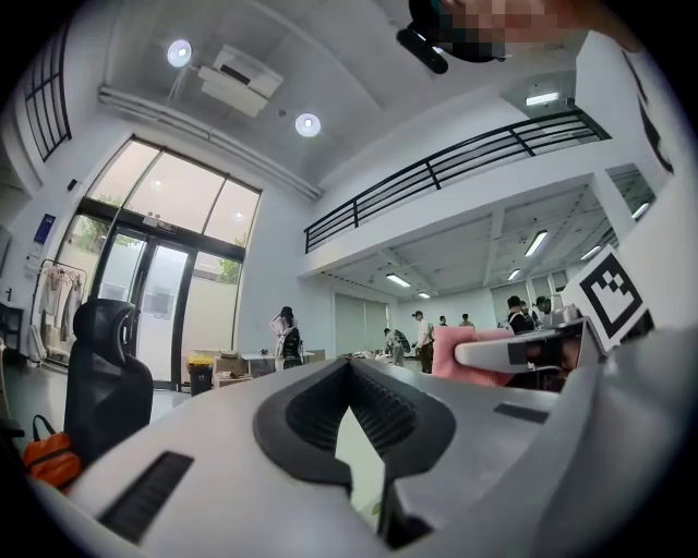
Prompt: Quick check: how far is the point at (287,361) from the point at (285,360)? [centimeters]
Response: 4 centimeters

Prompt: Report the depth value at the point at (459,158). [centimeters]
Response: 208 centimeters

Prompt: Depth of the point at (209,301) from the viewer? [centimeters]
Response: 246 centimeters

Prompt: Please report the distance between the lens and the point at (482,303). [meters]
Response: 5.36 meters

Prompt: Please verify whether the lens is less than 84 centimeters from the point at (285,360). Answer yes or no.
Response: no

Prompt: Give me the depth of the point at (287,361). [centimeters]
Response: 209 centimeters

